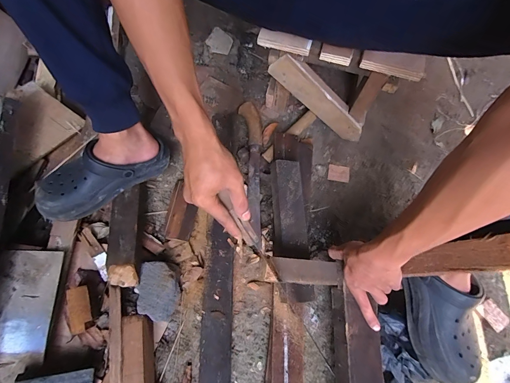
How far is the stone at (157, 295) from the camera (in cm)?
58.1
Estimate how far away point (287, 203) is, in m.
0.547
